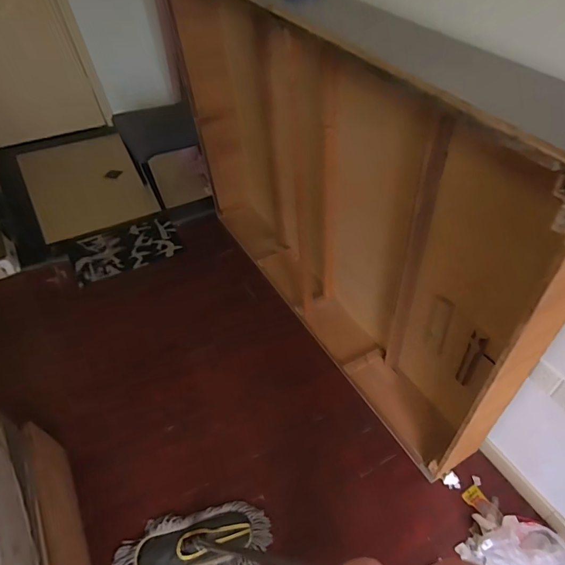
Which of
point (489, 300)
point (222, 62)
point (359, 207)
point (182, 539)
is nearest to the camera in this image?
point (489, 300)

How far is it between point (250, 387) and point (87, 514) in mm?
836

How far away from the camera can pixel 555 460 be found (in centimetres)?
112.7

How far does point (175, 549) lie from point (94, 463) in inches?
17.94

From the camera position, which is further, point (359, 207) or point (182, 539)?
point (359, 207)

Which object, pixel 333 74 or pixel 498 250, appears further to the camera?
pixel 333 74

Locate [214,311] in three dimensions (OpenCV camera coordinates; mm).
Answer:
(-345, 171, 2231)

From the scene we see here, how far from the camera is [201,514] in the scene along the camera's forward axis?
137.1 centimetres

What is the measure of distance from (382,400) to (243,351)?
32.01 inches

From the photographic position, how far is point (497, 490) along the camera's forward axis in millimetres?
1370

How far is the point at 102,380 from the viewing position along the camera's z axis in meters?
1.867

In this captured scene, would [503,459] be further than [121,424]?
No

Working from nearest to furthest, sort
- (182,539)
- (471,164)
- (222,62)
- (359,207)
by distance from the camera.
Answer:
1. (471,164)
2. (182,539)
3. (359,207)
4. (222,62)

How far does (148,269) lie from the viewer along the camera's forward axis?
237.9 cm

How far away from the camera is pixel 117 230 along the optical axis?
2.726 m

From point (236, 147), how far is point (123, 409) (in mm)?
1503

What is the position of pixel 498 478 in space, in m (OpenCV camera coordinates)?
(0.840, 0.760, 1.375)

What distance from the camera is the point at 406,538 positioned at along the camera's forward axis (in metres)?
1.279

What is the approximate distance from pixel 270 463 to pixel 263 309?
0.890m

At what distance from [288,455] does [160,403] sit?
0.643m

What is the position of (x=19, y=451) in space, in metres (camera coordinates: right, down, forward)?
(-0.811, 0.542, 1.339)

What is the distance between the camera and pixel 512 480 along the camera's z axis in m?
1.323

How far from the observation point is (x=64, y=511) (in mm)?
1372
